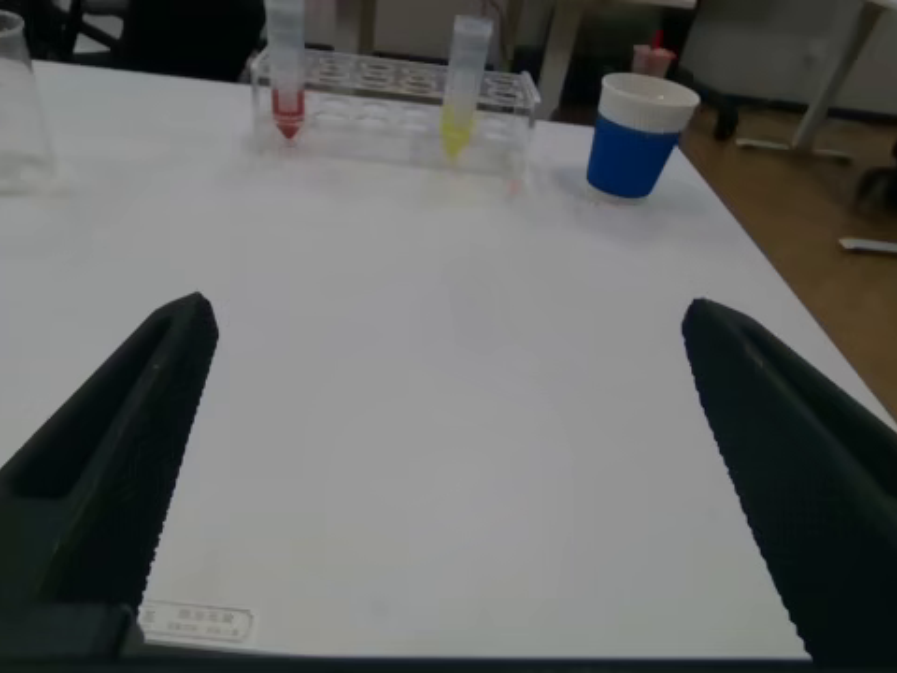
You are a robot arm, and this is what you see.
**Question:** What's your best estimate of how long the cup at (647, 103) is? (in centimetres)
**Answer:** 10.3

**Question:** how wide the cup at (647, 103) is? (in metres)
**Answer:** 0.064

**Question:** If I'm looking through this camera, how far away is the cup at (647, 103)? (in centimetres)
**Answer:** 46.6

